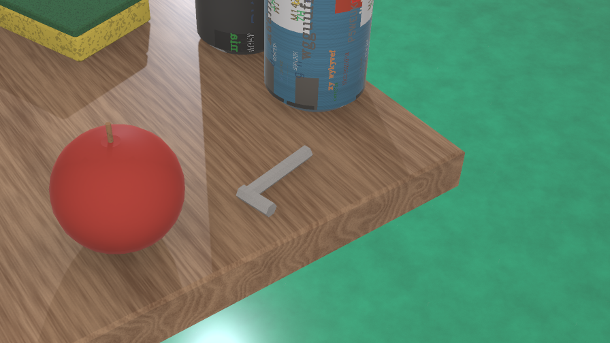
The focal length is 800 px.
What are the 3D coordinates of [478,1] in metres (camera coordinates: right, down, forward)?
(0.422, -0.413, 1.945)

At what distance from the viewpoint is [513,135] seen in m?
1.542

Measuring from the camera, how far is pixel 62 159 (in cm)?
37.2

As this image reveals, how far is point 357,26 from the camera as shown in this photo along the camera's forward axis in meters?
0.457

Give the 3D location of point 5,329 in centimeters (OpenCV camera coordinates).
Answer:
(-13.4, 7.1, 36.0)

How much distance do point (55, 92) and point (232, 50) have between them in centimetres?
11.6

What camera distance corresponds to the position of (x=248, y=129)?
0.477 meters

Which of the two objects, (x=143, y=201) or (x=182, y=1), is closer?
(x=143, y=201)

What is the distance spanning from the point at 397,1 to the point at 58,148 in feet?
5.148

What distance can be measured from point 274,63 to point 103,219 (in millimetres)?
162

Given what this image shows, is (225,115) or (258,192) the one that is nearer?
(258,192)

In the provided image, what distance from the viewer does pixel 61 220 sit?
0.372 metres

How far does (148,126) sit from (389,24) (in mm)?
1433

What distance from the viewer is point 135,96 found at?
498mm

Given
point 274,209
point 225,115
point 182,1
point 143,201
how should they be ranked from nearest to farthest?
point 143,201 → point 274,209 → point 225,115 → point 182,1

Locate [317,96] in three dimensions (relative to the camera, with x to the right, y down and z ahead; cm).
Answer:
(0.7, -4.5, 47.8)

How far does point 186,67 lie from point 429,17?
4.694ft

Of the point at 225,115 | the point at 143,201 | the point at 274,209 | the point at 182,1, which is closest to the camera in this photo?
the point at 143,201

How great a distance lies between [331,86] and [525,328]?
826 mm

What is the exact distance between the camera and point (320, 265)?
1269 mm

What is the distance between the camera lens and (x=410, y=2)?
192.9 centimetres

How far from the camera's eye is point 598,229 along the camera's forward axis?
53.22 inches
